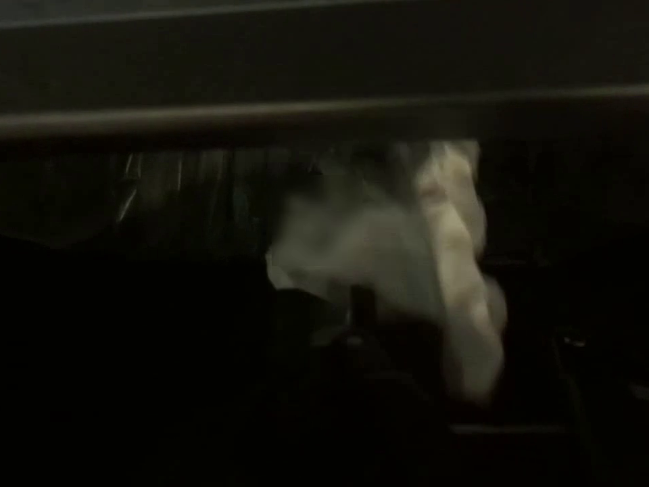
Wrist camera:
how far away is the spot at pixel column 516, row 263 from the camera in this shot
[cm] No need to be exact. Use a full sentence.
In this image, the depth of the spot at pixel column 516, row 263 is roughly 45 centimetres.
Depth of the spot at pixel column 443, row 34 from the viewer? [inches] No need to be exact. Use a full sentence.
Looking through the camera, the spot at pixel column 443, row 34 is about 3 inches away.
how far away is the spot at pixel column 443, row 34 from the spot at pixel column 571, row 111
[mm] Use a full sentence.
The actual distance between the spot at pixel column 571, row 111 and the spot at pixel column 443, row 34 is close to 25 millimetres.
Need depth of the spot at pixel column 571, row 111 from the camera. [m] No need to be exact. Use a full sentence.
From the viewpoint of this photo, the spot at pixel column 571, row 111 is 0.08 metres away.
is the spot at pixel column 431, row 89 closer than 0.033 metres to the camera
Nope
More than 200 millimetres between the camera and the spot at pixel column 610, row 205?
Yep
